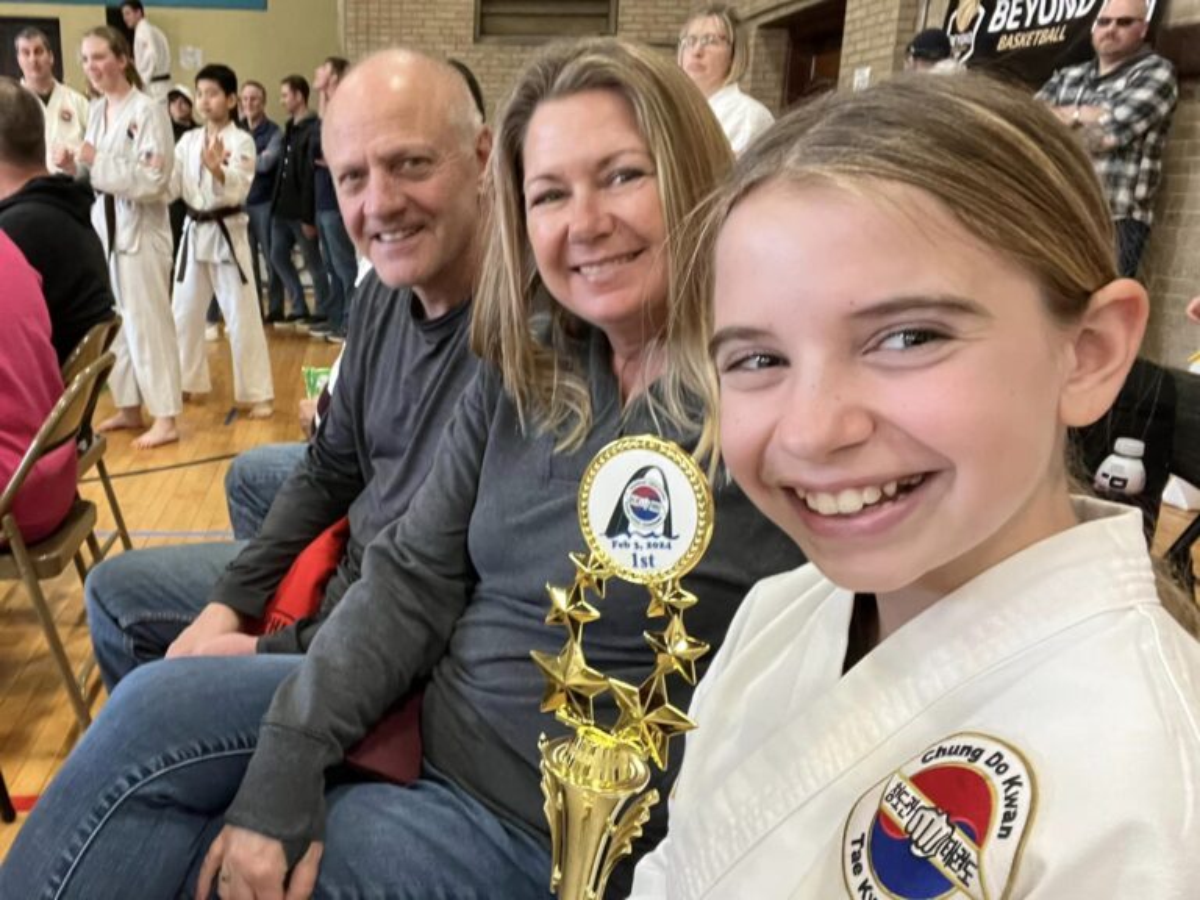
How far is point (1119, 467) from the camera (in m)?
1.598
